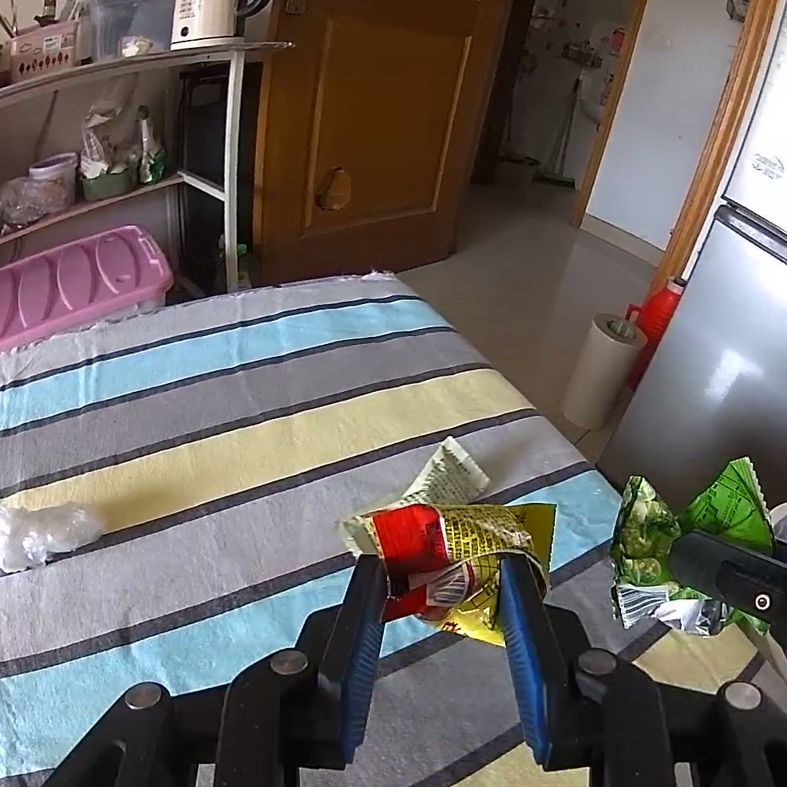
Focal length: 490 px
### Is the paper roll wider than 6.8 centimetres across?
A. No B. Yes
B

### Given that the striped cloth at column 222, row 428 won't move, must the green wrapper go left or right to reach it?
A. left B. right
A

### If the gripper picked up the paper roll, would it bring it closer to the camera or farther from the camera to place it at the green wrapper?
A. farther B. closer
B

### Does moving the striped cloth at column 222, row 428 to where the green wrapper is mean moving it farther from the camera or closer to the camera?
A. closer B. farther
A

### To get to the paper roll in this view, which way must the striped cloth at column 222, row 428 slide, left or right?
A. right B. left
A

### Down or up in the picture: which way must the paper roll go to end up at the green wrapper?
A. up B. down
B

